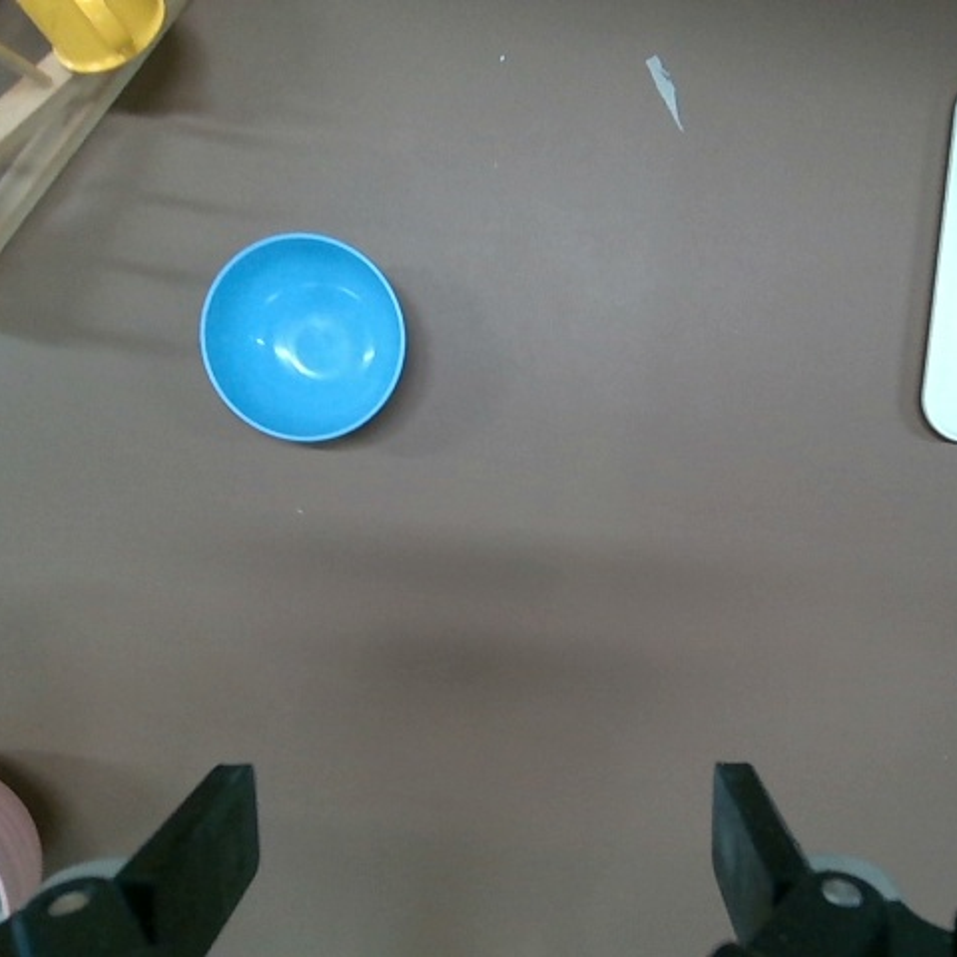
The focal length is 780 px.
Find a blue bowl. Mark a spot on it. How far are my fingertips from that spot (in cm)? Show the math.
Where the fingertips would meet: pixel (488, 779), depth ≈ 16.4 cm
Blue bowl: pixel (302, 318), depth ≈ 53.8 cm
Ahead = object depth - fingertip depth = 53.8 - 16.4 = 37.4 cm
Right of the fingertips ≈ -15.4 cm
Down from the fingertips ≈ -18.1 cm
Total distance = √(ahead² + right² + down²) = √(37.4² + (-15.4)² + (-18.1)²) = 44.3 cm
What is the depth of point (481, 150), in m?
0.538
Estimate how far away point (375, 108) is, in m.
0.534
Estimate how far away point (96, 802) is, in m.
0.593
